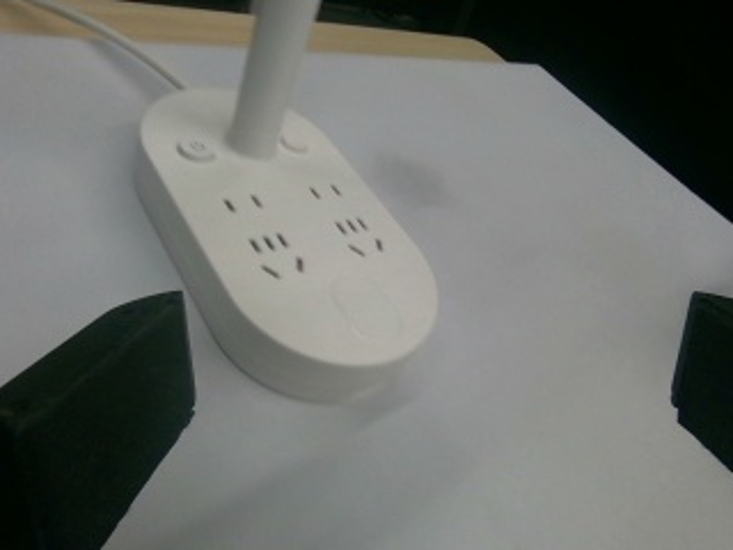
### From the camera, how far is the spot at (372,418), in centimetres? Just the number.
20.8

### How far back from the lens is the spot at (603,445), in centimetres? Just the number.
24.5

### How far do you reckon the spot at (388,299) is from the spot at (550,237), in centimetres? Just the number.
19.6

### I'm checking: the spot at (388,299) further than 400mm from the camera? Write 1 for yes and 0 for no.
0

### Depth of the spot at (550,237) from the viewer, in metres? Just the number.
0.358

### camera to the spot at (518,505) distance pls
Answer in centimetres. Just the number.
20.5

